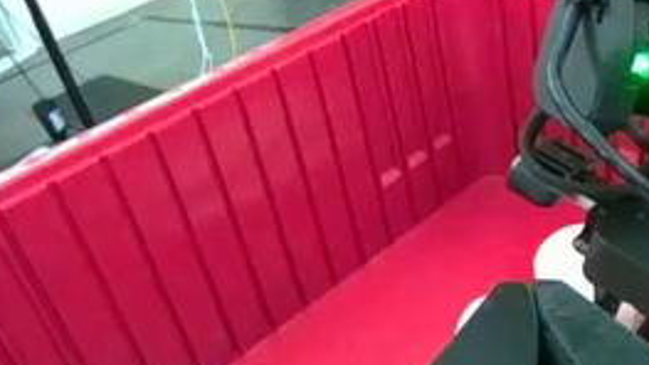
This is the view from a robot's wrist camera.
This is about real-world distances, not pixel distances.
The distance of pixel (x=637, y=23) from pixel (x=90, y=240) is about 34.5 cm.
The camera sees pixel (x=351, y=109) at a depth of 61.6 cm.
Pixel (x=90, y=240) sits 50.7 cm from the camera.
